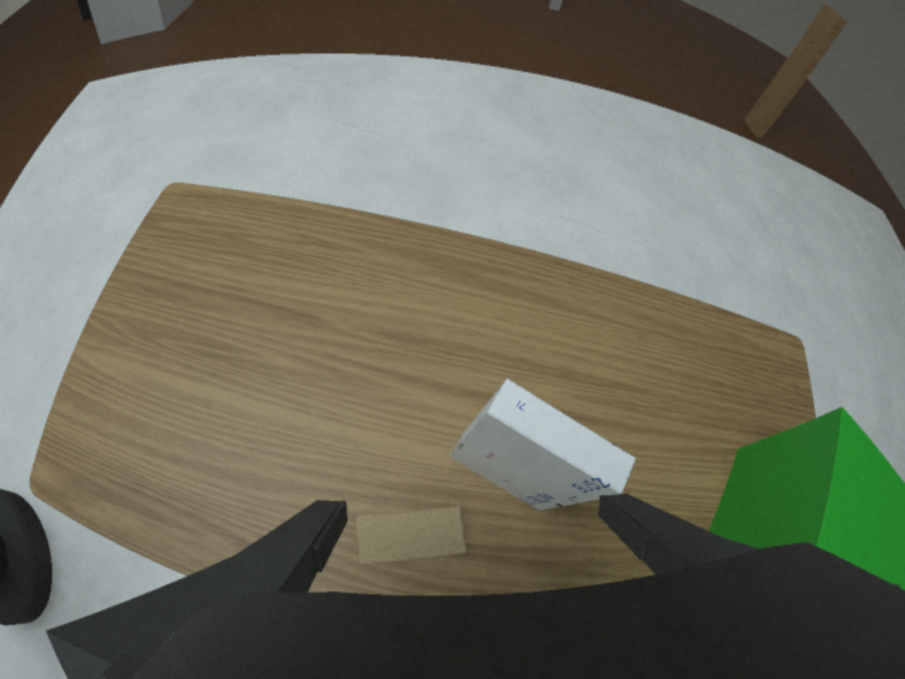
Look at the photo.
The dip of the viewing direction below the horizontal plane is 63°.
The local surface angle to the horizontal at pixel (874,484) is 0°.
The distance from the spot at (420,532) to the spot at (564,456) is 9.8 cm.
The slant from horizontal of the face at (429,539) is 0°.
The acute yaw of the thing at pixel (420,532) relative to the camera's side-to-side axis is 7°.
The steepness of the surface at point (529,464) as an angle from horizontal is 90°.
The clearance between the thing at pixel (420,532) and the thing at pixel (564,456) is 2.1 cm.
